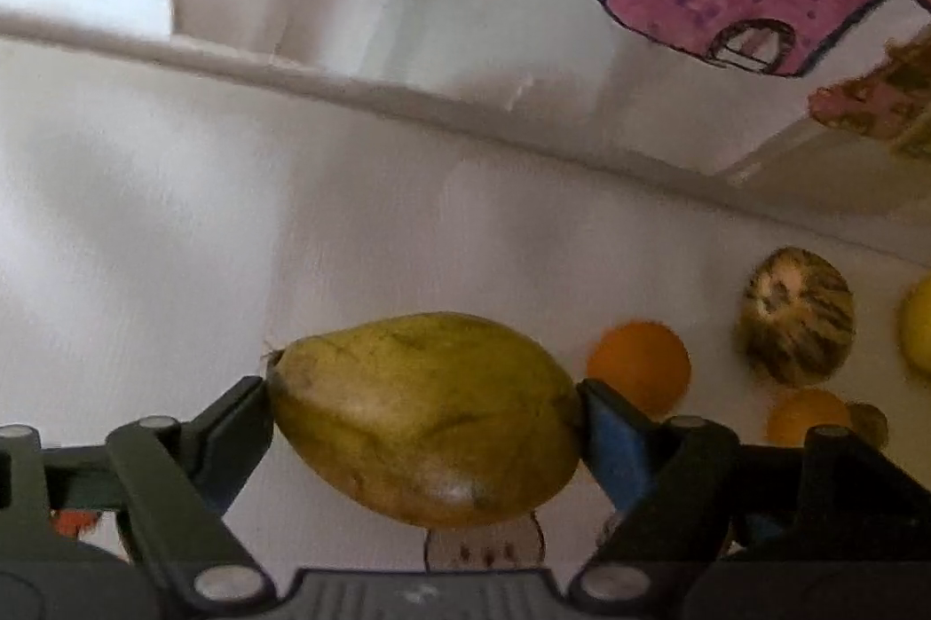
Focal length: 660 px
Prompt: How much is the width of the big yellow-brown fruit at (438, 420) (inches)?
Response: I'd estimate 2.4 inches.

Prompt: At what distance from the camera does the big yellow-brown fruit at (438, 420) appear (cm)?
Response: Estimated at 12.5 centimetres.

